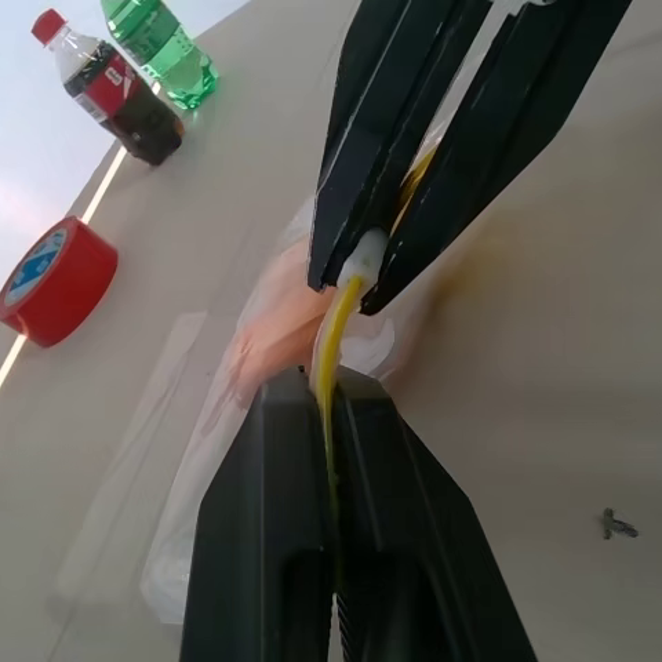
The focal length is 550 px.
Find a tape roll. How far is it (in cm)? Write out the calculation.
Pixel: (53, 290)
Edge pixels: (19, 331), (97, 234)
Size in pixels = √((97 - 19)² + (331 - 234)²) = 124 px
Physical size ≈ 10.1 cm
Distance from the camera = focal length · physical size / size in pixels = 550 · 10.1 / 124 = 44.8 cm
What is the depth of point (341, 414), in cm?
7.8
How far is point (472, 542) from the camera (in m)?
0.061
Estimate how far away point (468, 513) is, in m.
0.064
